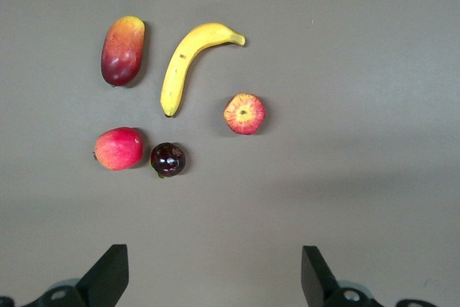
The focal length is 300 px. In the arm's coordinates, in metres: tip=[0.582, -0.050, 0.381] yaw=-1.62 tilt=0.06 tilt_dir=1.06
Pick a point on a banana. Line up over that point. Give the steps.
Banana: at (208, 35)
Where the gripper would land: (239, 169)
Error right in the picture ≈ -0.046 m
Error up in the picture ≈ 0.235 m
Picture right, in the arm's axes = (cos(yaw), sin(yaw)) = (cos(-1.62), sin(-1.62)) = (-0.049, -0.999)
Picture up, in the arm's axes = (-sin(yaw), cos(yaw)) = (0.999, -0.049)
Move = error right * picture right + error up * picture up = -0.046 * (-0.049, -0.999) + 0.235 * (0.999, -0.049) = (0.237, 0.034) m
Goal = tip + move = (0.582, -0.050) + (0.237, 0.034) = (0.819, -0.016) m
Distance to move = sqrt(0.237^2 + 0.034^2) = 0.239 m
Lined up to begin with (within 0.02 m)? 0.239 >= 0.02, so no
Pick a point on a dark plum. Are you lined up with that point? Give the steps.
Dark plum: at (167, 161)
Where the gripper would land: (239, 169)
Error right in the picture ≈ -0.120 m
Error up in the picture ≈ 0.023 m
Picture right, in the arm's axes = (cos(yaw), sin(yaw)) = (cos(-1.62), sin(-1.62)) = (-0.049, -0.999)
Picture up, in the arm's axes = (-sin(yaw), cos(yaw)) = (0.999, -0.049)
Move = error right * picture right + error up * picture up = -0.120 * (-0.049, -0.999) + 0.023 * (0.999, -0.049) = (0.029, 0.119) m
Goal = tip + move = (0.582, -0.050) + (0.029, 0.119) = (0.611, 0.069) m
Distance to move = sqrt(0.029^2 + 0.119^2) = 0.122 m
Lined up (within 0.02 m)? 0.122 >= 0.02, so no
